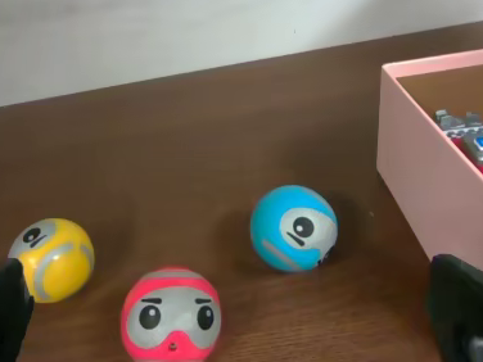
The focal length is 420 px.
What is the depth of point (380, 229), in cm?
31.7
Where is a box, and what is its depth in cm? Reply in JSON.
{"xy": [448, 195], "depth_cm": 24.8}
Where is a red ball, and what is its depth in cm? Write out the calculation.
Location: (172, 313)
Edge pixels: (121, 314), (221, 314)
Apparent span = 221 - 121 = 100 px
Real span ≈ 5.5 cm
Distance = focal length * real span / apparent span = 420 * 5.5 / 100 = 23.1 cm
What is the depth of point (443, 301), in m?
0.088
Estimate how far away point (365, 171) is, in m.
0.376
